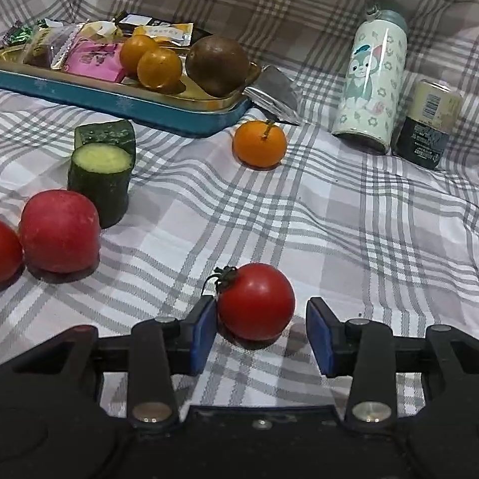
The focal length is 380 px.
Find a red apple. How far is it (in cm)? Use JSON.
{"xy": [59, 230], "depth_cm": 15.1}
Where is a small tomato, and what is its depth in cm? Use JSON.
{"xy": [256, 301], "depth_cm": 13.6}
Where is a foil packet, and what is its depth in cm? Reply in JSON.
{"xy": [275, 90], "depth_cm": 38.8}
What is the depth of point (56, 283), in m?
0.159
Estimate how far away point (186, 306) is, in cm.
17.1
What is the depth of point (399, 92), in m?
0.381
